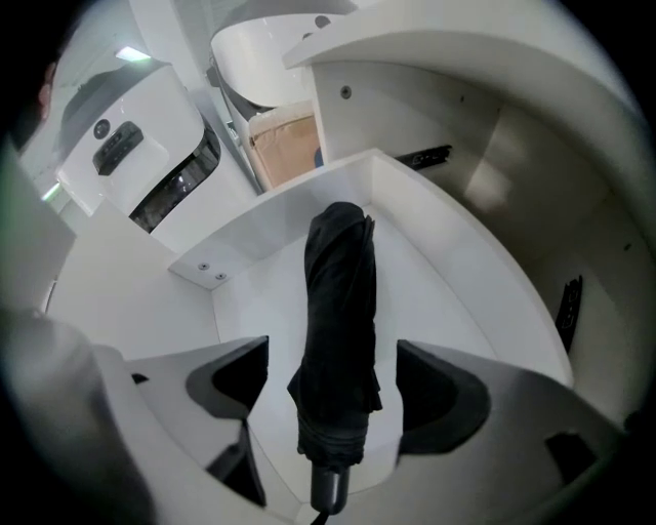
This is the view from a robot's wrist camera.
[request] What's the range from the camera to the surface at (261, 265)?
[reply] It's 20.5 cm away.
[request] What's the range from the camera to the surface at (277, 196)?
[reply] It's 15.3 cm away.
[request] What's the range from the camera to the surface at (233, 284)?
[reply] It's 19.7 cm away.
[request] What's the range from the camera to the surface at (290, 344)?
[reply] It's 16.0 cm away.
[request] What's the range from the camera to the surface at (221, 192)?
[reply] It's 43.0 cm away.
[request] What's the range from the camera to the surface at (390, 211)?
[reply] It's 20.5 cm away.
